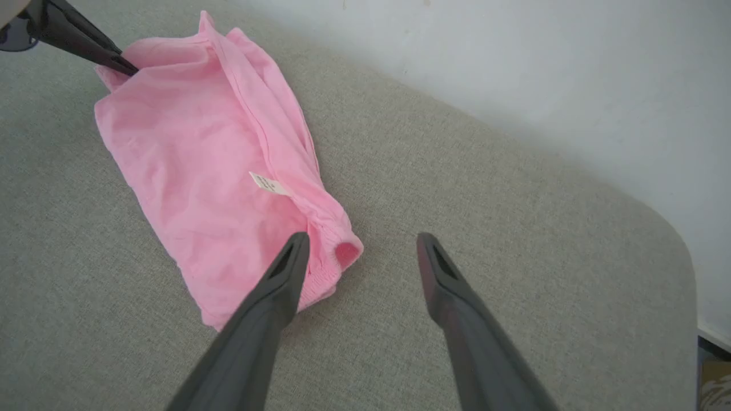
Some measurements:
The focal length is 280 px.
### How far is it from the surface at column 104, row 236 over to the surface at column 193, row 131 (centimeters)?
11.4

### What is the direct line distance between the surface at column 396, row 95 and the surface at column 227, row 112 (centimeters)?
18.9

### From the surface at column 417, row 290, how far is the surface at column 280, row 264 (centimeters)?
16.9

